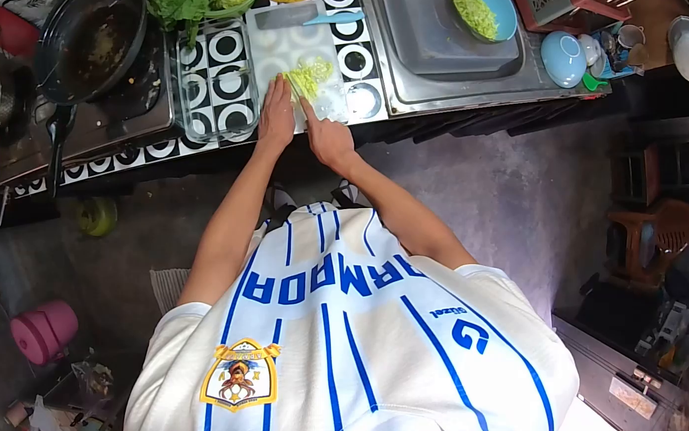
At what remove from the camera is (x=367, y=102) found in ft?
2.25

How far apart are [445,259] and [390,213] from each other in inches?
5.02

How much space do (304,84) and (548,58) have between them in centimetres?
78.3

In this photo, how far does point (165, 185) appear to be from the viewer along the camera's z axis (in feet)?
4.36

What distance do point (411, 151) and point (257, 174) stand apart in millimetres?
1206

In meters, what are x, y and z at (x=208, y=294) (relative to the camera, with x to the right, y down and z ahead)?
(-0.157, 0.098, 0.328)

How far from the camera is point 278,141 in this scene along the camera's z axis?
561 millimetres

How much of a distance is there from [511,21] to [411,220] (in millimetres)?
606

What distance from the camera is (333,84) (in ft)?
2.17

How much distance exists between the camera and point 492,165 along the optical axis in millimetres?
1665

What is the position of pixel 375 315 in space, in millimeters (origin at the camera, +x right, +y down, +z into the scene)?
(32, 100, 293)

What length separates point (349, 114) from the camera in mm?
687

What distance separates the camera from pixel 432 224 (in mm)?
462

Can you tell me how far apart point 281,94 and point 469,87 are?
49.2 cm

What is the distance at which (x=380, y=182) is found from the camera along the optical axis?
51.9 centimetres

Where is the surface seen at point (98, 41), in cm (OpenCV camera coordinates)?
(-54.0, -37.3, 42.6)

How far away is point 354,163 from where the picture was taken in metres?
0.55

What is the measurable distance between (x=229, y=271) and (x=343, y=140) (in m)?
0.35
